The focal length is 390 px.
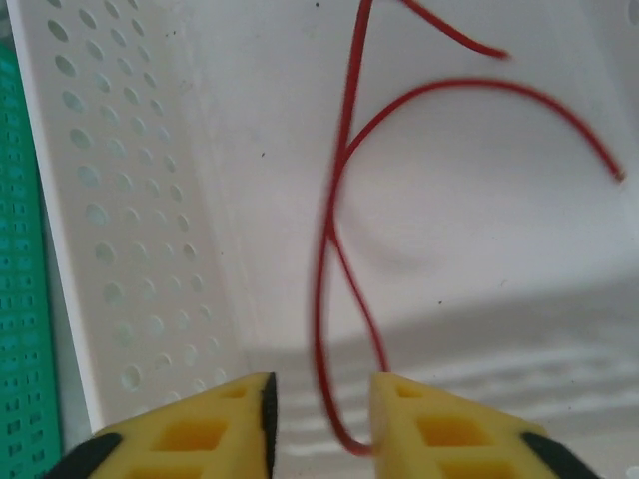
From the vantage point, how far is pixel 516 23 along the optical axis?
16.4cm

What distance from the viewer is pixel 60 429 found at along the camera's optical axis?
0.228 metres

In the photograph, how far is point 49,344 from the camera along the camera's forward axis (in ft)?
0.743

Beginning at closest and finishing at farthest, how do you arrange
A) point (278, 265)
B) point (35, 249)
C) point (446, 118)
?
point (446, 118)
point (278, 265)
point (35, 249)

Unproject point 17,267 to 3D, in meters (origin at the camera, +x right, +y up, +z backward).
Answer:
(-0.165, -0.013, -0.212)

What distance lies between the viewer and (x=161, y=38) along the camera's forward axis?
20.7 cm

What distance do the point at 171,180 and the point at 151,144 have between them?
18mm

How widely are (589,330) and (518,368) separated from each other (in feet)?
0.100

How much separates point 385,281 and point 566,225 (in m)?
0.076

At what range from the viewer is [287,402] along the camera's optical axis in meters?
0.189

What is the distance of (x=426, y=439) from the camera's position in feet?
0.237

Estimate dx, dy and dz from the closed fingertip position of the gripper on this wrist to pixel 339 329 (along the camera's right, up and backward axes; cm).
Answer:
(0.9, -0.5, -8.9)

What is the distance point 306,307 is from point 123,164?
0.101 meters

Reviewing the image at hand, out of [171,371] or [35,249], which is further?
[35,249]

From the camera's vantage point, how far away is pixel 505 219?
0.534 ft

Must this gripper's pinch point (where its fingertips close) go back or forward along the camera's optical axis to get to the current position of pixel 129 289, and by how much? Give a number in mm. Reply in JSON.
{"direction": "forward", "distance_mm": 50}

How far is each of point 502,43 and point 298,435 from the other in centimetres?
19.9

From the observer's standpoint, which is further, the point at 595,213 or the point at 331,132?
the point at 331,132

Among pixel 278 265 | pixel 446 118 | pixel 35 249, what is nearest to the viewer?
pixel 446 118

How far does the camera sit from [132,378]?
134 millimetres

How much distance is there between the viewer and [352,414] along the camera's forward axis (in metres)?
0.180

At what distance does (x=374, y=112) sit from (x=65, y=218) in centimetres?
13.2

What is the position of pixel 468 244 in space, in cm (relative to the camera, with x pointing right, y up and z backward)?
(6.3, -0.1, -16.7)

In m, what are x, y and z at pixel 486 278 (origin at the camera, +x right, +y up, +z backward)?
(0.070, -0.015, -0.164)

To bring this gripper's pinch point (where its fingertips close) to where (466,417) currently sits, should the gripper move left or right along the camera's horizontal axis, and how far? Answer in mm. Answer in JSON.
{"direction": "right", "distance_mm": 26}

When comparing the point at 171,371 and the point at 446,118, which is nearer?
the point at 171,371

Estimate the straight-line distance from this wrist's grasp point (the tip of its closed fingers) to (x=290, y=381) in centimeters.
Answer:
10.1
